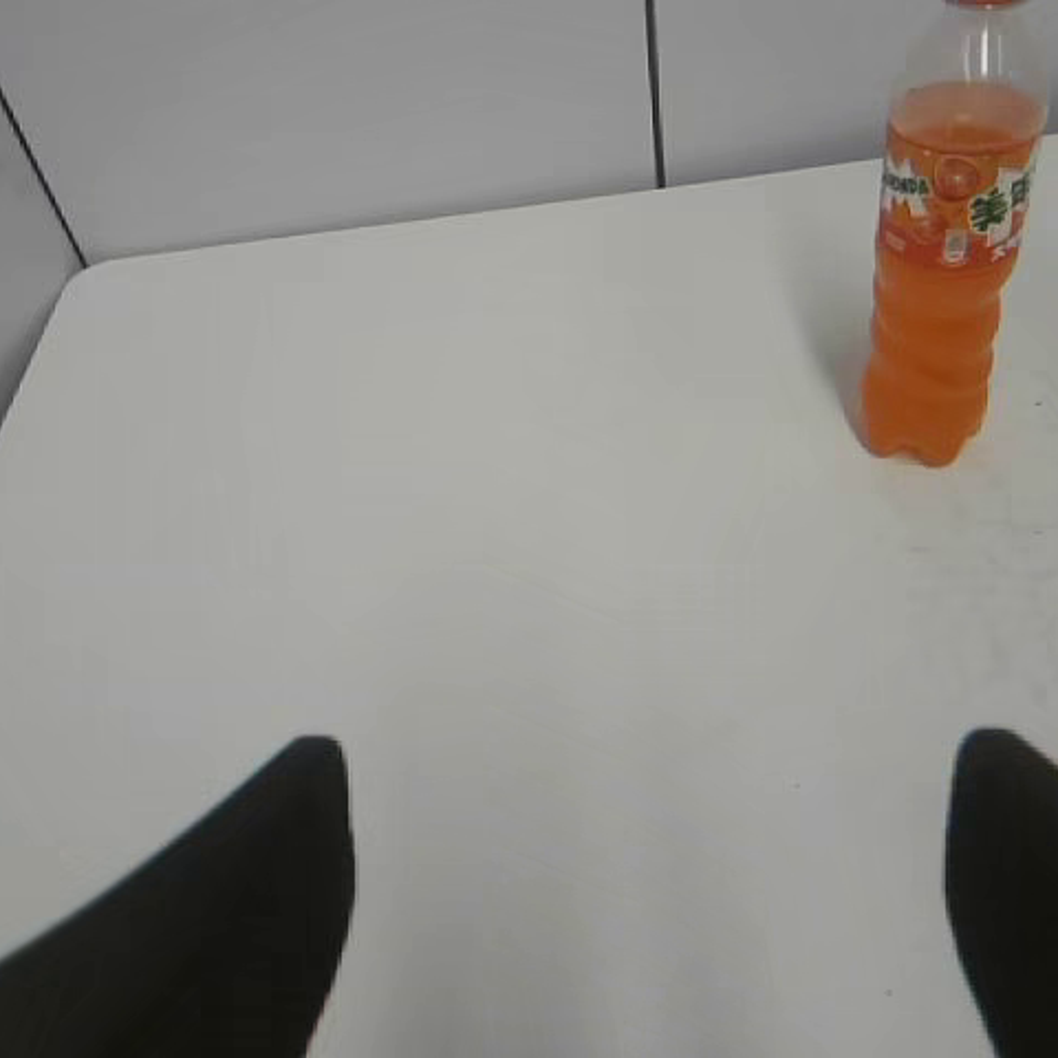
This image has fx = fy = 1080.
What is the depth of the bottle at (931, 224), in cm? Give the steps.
Real size ≈ 5.8 cm
Edges: (878, 215), (1021, 241)
Size in the image = √((1021 − 878)² + (241 − 215)²) = 145 px
Depth = focal length × real size / size in the image = 1080 × 5.8 / 145 = 43.2 cm
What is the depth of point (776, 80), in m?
0.714
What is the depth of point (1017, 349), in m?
0.566
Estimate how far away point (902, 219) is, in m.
0.445
